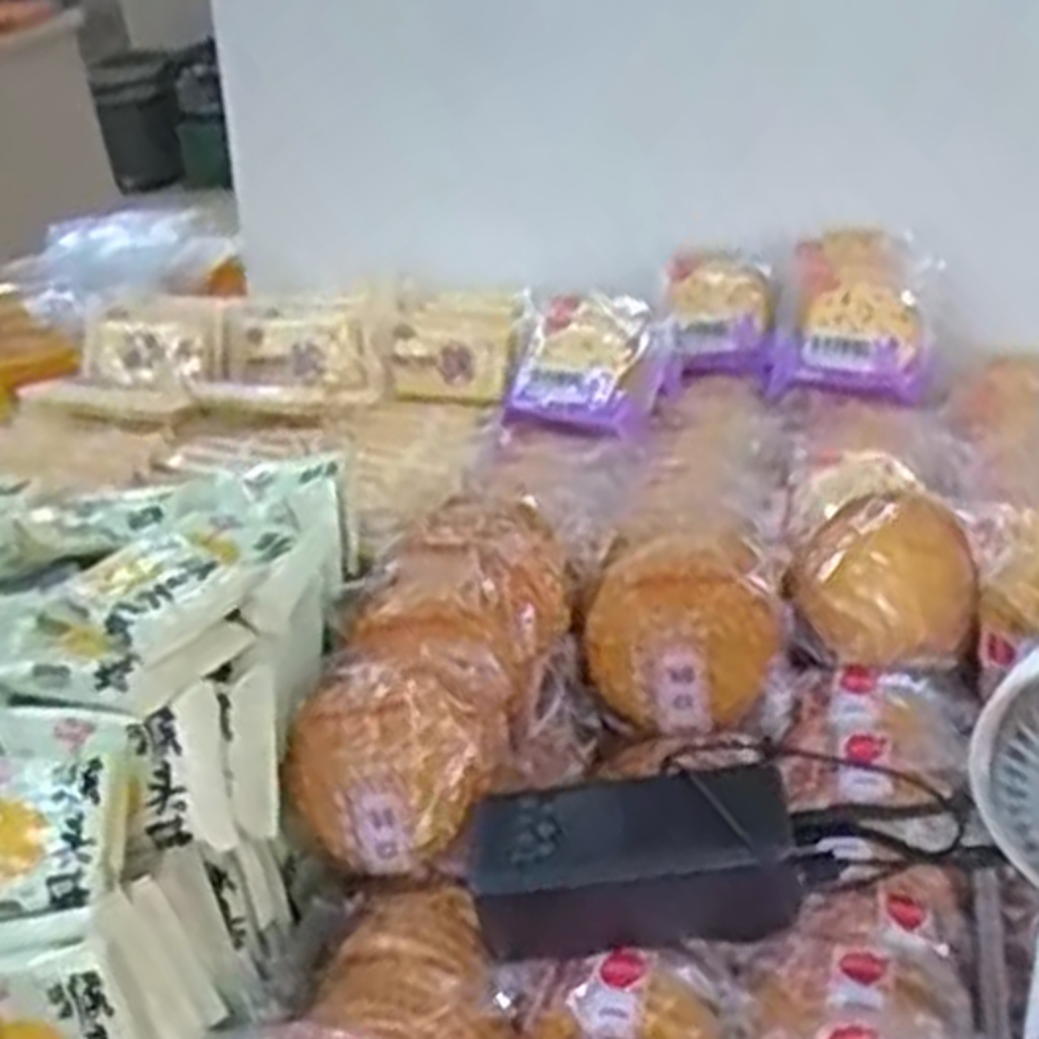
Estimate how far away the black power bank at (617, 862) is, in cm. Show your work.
Edge pixels: (468, 880), (793, 847)
Real span ≈ 13.7 cm
Span in the image = √((793 − 468)² + (880 − 847)²) = 327 px
Focal length ≈ 1420 px
Distance from the camera = focal length × real span / span in the image = 1420 × 13.7 / 327 = 59.5 cm
